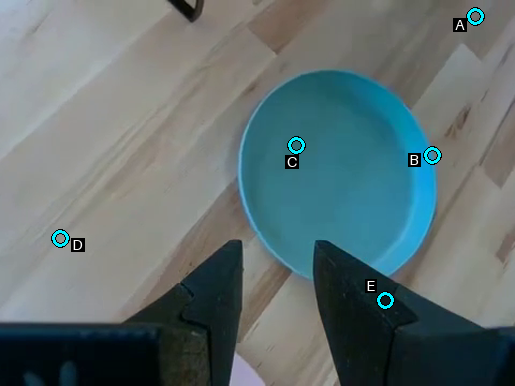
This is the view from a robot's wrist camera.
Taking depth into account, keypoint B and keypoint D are 346 mm apart.
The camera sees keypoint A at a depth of 401 mm.
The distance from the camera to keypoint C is 309 mm.
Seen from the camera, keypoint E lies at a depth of 68 mm.
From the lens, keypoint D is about 247 mm away.
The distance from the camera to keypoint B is 355 mm.
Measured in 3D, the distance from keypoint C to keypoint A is 285 mm.
